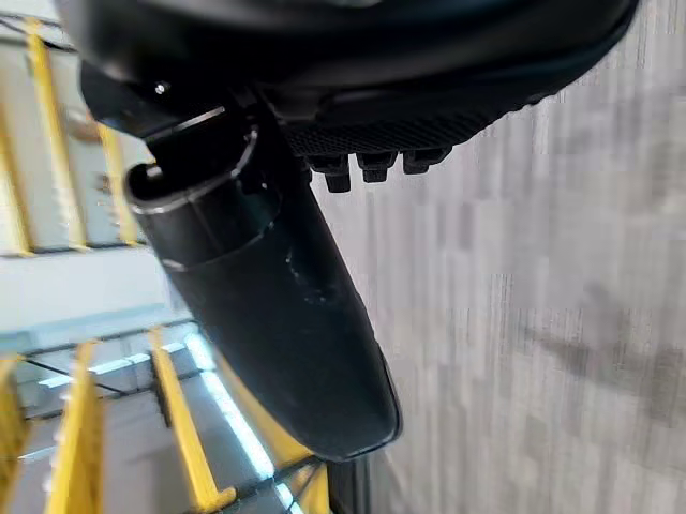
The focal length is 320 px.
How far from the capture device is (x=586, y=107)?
0.508 metres

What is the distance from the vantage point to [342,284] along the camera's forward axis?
0.070m

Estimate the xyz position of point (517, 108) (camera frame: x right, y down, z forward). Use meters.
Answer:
(0.033, -0.030, 0.061)

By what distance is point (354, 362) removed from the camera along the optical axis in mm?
73

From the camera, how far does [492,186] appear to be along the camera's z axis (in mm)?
672

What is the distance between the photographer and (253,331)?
6.6cm

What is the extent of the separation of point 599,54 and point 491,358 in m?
0.762

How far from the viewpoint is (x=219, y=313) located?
63mm

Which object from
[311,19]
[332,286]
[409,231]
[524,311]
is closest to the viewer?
[311,19]

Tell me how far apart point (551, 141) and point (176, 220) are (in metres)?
0.675

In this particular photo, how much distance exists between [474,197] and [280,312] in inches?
28.81

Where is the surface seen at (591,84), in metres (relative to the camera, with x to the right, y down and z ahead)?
(0.386, -0.282, 0.498)

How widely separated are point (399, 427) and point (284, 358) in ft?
0.141

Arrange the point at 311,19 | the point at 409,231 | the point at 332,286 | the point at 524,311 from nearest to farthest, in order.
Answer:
the point at 311,19
the point at 332,286
the point at 524,311
the point at 409,231

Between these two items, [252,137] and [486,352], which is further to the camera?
[486,352]

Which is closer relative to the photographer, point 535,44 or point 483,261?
point 535,44

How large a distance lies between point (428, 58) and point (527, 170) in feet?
2.185

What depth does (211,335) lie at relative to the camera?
6.8 cm

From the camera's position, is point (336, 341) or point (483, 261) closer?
point (336, 341)

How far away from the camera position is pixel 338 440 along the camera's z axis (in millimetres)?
82

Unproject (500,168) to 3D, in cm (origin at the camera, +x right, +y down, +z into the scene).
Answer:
(32.1, -19.8, 65.4)

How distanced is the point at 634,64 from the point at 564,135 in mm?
121

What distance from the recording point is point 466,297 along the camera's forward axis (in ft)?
2.461
